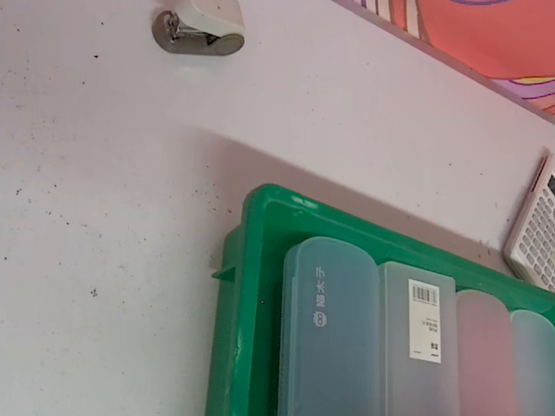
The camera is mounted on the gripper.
Compute the depth of the point at (242, 61) in camera coordinates.
18 in

Estimate the distance from the camera to the point at (202, 127).
16 in

Estimate how far from the lens the point at (286, 381) is.
14 in

distance from the point at (286, 381) to the point at (242, 61)?
9 in

camera to the point at (55, 19) distance pls
14 in

What's the depth of the point at (511, 50) in this frame?
25 in

